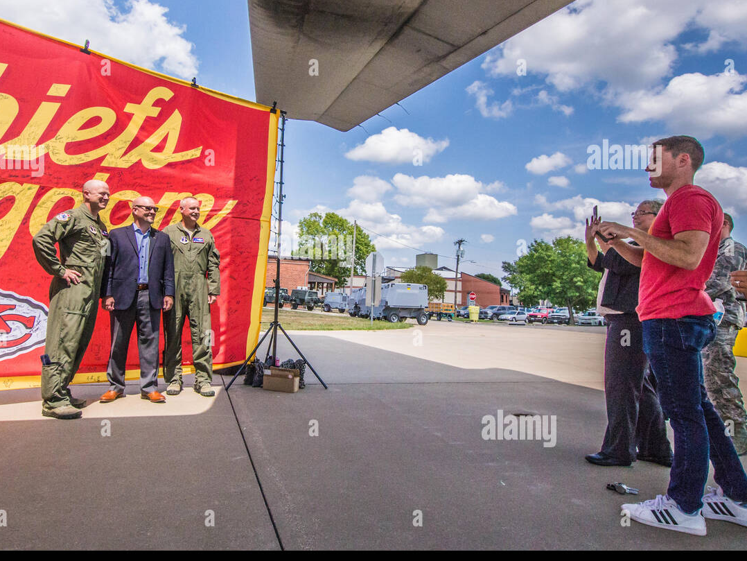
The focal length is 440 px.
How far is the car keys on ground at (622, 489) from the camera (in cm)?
260.9
